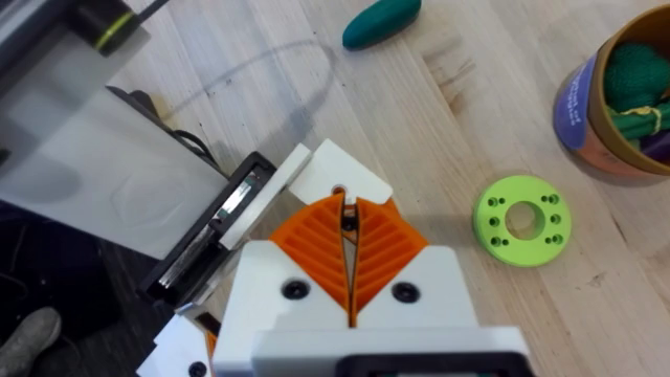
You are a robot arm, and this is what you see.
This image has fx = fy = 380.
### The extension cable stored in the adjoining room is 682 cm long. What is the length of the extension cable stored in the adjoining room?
The extension cable is 682 cm long.

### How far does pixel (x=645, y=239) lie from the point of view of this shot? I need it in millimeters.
367 mm.

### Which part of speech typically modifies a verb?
An adverb typically modifies a verb.

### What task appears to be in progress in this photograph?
A gripper appears to be positioned over a table to handle the objects on it.

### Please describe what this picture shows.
The picture shows a white gripper with orange fingers above a light wooden surface, with a lime-green disc that has a central hole, an elongated dark green object and a brown container holding green items.

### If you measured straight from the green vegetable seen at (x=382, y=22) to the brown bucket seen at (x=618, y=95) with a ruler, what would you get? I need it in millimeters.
215 mm.

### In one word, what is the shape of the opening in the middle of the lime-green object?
Circular

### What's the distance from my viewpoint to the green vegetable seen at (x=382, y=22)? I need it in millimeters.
362 mm.

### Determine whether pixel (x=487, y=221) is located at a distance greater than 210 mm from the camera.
Yes.

